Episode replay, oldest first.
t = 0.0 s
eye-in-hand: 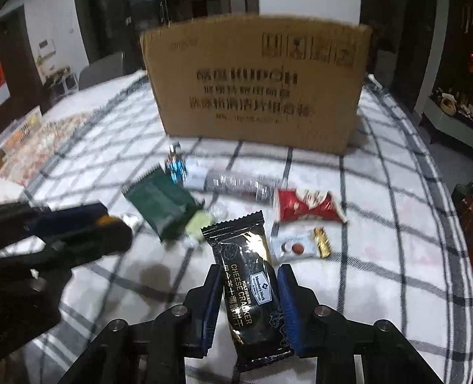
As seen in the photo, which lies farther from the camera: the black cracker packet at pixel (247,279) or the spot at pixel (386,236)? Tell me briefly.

I'd go with the spot at pixel (386,236).

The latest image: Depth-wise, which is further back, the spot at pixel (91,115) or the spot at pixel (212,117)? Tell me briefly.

The more distant is the spot at pixel (91,115).

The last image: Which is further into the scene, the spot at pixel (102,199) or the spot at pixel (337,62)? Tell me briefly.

The spot at pixel (102,199), it's more distant.

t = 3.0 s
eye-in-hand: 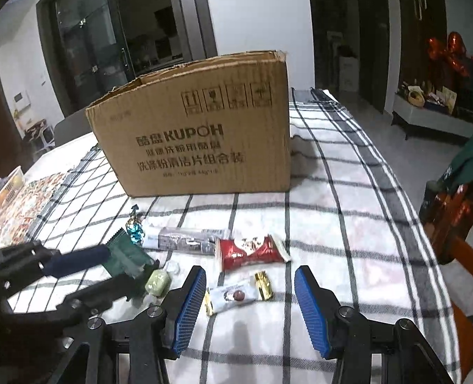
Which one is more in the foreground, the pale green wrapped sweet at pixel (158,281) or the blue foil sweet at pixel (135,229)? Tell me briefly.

That would be the pale green wrapped sweet.

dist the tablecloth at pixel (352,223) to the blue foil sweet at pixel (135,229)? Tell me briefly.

I'd say 0.240m.

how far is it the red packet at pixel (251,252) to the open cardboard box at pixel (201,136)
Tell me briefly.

About 0.124m apart.

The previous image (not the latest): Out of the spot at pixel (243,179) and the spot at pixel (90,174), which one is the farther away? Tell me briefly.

The spot at pixel (90,174), I'd say.

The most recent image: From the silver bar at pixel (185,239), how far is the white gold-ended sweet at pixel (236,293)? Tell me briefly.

About 0.075m apart.

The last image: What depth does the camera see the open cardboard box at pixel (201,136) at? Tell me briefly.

It's 0.214m away.

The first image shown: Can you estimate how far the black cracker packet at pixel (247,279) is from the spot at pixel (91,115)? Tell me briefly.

roughly 0.576m

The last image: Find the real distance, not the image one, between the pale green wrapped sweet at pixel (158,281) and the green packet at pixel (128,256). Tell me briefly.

Just about 0.053m.

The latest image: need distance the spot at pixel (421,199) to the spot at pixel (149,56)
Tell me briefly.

approx 4.322m

